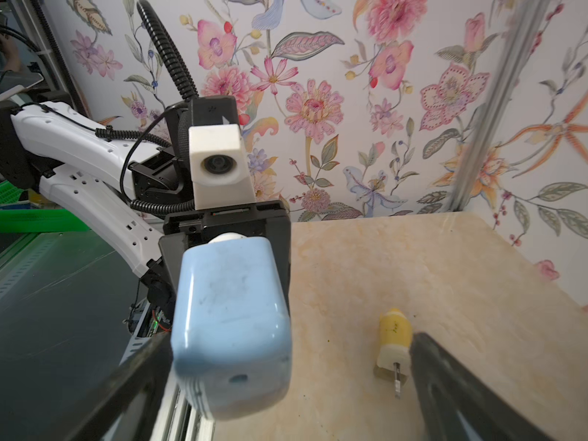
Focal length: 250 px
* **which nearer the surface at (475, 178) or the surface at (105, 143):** The surface at (105, 143).
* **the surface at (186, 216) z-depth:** 19.0 centimeters.
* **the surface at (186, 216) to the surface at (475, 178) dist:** 82.8 centimeters.
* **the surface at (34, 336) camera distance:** 47.6 centimeters.
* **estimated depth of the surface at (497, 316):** 50.2 centimeters.
